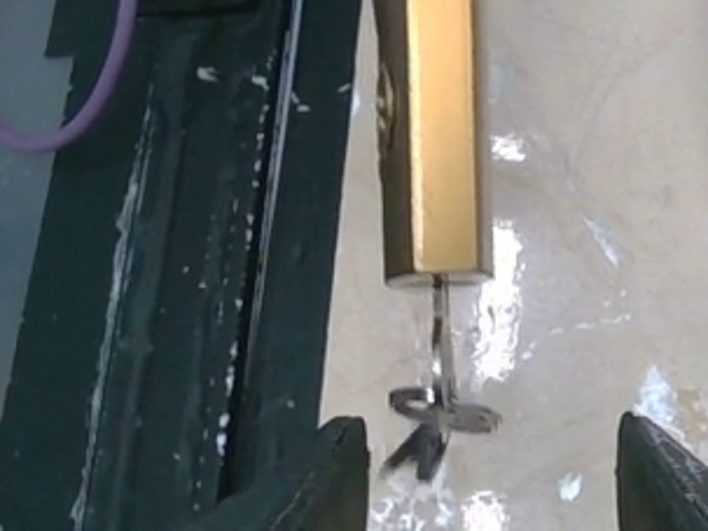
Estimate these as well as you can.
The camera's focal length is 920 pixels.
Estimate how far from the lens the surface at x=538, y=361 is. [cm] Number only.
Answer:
36.3
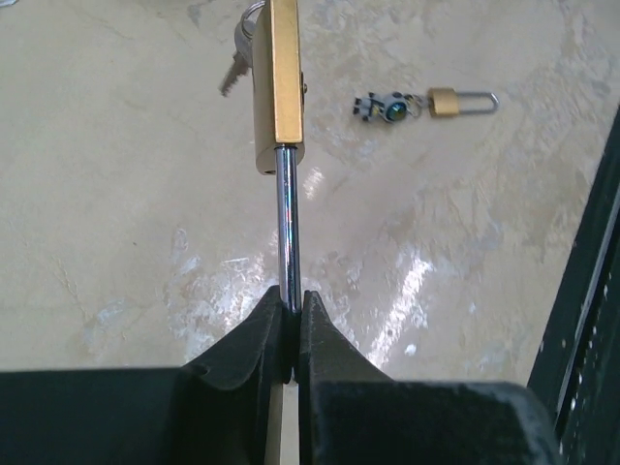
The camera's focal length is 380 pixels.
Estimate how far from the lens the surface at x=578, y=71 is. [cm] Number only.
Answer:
43.1
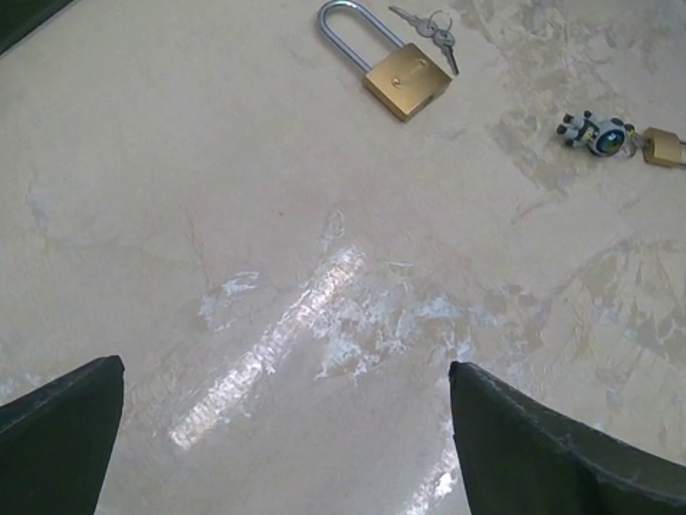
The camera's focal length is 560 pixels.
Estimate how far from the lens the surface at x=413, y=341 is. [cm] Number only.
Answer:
36.4
